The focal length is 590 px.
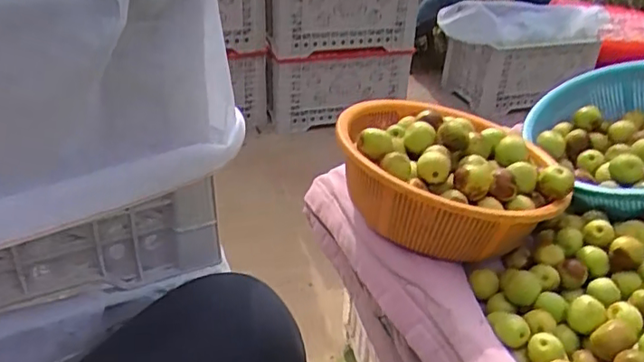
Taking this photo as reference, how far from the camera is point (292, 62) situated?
1.56 m

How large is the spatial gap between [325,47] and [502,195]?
40.00 inches

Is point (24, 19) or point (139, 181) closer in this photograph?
point (24, 19)

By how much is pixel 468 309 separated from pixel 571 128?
338 mm

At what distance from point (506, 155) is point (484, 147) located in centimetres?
2.9

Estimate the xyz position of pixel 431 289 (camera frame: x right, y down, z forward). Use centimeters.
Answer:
(10.9, 10.8, 59.2)

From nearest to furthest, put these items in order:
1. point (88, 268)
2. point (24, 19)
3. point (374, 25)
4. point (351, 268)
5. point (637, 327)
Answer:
point (24, 19) → point (88, 268) → point (637, 327) → point (351, 268) → point (374, 25)

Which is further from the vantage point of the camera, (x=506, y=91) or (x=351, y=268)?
(x=506, y=91)

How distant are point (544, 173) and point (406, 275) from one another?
0.17m

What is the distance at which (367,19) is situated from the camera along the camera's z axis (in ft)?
4.90

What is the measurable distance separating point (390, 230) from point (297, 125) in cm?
111.1

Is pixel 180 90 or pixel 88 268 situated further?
pixel 88 268

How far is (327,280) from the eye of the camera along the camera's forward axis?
1199 millimetres

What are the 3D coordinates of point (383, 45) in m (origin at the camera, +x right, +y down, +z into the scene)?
(0.167, -0.365, 1.608)

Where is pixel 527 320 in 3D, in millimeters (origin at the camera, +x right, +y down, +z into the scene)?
(194, 131, 560)

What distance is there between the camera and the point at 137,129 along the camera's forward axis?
0.39 meters

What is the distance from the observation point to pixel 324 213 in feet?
2.58

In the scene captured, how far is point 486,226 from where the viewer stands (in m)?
0.57

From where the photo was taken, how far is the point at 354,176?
2.266ft

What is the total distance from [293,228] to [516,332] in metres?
0.80

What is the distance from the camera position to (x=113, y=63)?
0.36 m

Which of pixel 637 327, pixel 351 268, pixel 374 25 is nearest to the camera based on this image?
pixel 637 327

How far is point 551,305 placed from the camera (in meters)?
0.58
